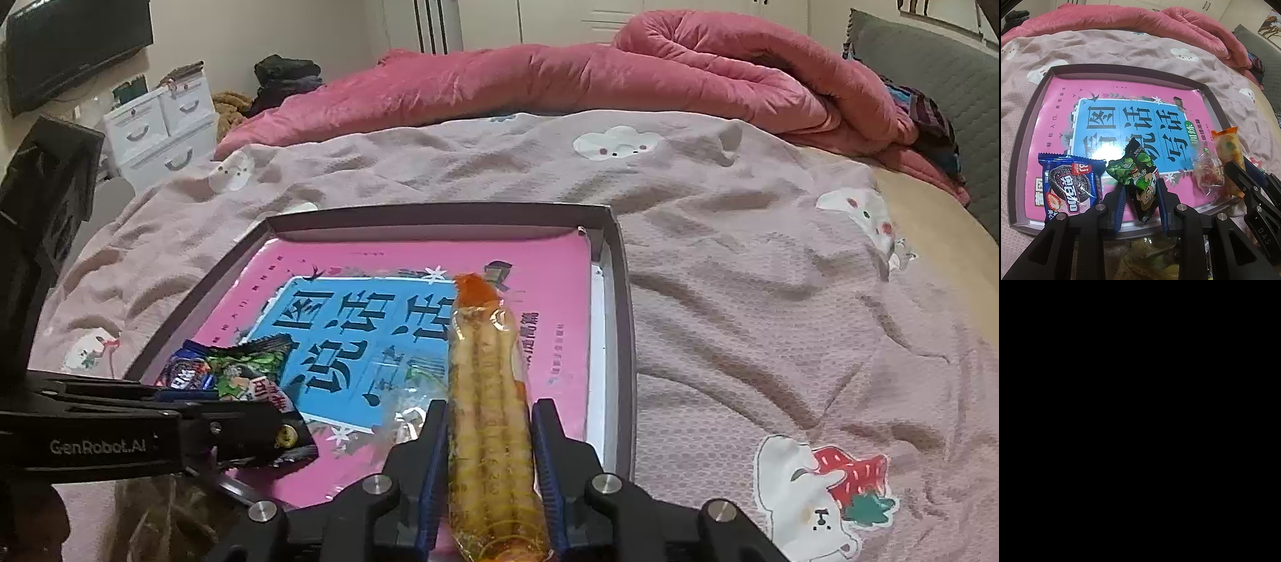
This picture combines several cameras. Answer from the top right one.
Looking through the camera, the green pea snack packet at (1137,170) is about 4.1 inches away.
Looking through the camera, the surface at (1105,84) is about 7.9 inches away.
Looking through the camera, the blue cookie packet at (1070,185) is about 3.8 inches away.
